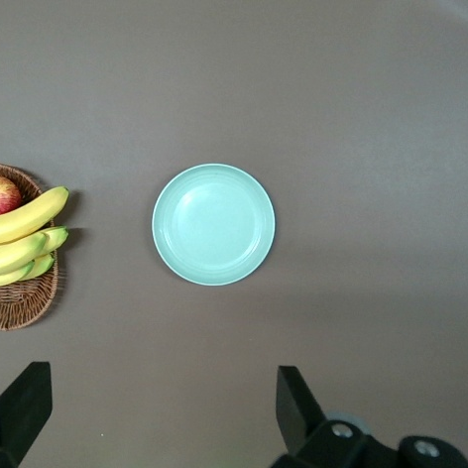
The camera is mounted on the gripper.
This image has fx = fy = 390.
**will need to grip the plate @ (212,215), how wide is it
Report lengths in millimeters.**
198 millimeters

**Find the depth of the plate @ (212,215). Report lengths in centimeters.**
64.1 centimeters

